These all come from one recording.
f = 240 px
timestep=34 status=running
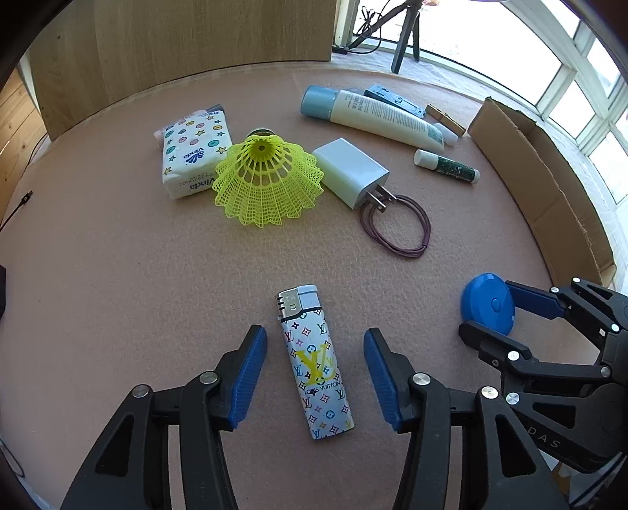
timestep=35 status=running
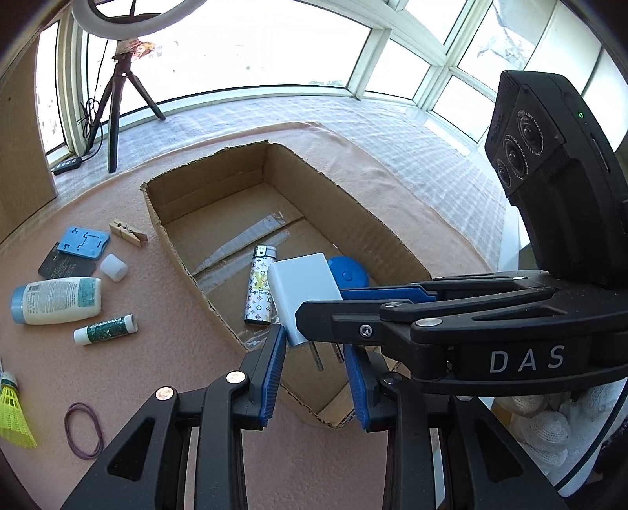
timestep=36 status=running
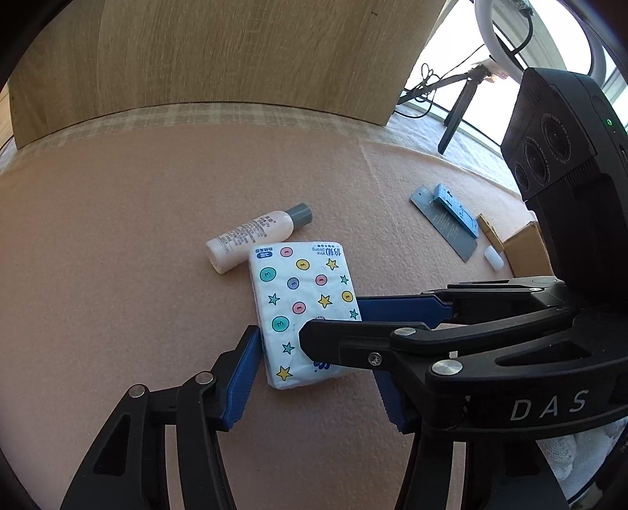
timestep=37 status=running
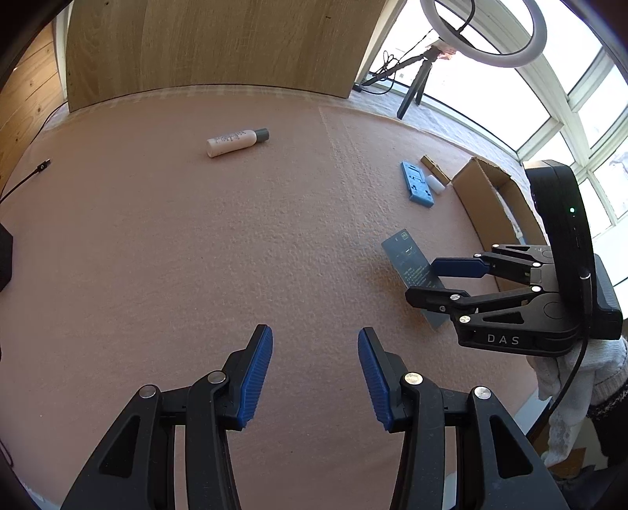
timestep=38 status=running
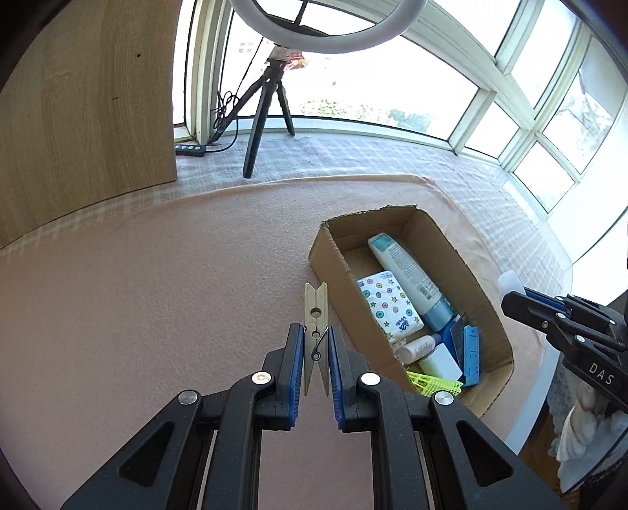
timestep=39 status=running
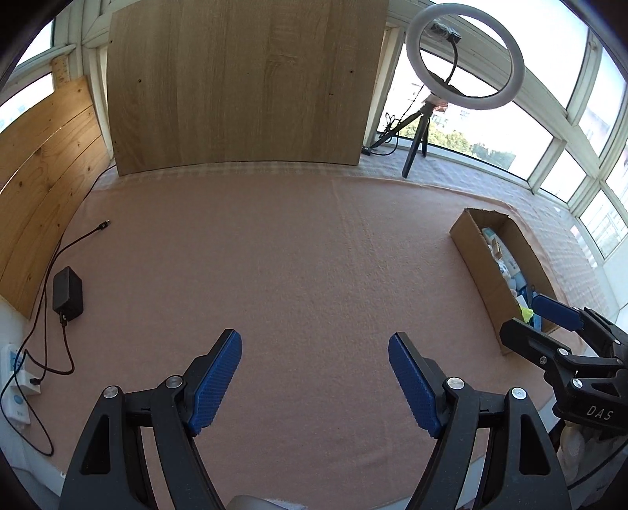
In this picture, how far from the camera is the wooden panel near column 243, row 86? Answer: 33.5 cm.
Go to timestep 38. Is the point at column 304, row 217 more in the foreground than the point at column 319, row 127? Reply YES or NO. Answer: YES.
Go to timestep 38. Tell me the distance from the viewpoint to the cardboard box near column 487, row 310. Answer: 25.3 cm.
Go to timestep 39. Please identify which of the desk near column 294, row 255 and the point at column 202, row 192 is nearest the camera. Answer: The desk near column 294, row 255.
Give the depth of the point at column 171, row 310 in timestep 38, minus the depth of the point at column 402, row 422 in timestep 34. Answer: 14.9 cm.
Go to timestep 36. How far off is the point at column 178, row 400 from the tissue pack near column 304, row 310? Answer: 7.1 cm.
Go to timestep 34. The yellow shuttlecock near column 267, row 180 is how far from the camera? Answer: 13.8 cm.
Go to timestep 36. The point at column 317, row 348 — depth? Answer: 9.9 cm.
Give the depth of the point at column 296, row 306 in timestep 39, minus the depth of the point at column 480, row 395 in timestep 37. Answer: 22.0 cm.
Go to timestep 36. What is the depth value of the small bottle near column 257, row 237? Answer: 13.4 cm.
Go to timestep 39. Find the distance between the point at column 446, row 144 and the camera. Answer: 63.5 cm.
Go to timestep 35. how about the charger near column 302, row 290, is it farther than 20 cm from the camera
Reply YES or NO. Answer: NO.
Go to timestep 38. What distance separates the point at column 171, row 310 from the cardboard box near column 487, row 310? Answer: 37.1 cm.
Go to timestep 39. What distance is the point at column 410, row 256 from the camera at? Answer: 35.6 cm.
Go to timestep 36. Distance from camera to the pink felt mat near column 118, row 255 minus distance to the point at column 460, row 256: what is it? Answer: -10.6 cm.
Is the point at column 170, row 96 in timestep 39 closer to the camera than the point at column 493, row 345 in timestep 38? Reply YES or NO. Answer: NO.
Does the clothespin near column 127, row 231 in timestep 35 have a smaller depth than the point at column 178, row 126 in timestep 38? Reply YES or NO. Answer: YES.
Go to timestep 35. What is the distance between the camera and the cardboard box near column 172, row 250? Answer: 15.0 cm.
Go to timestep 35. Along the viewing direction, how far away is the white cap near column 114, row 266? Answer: 17.6 cm.
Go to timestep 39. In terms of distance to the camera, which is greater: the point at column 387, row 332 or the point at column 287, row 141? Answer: The point at column 287, row 141.
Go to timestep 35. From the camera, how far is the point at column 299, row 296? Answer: 12.3 cm.
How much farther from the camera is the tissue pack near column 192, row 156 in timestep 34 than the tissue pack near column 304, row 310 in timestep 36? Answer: 2.0 cm.
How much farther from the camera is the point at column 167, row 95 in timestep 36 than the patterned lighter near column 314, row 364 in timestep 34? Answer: 6.5 cm.
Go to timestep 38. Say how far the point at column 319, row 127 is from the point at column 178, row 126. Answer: 31.3 cm.
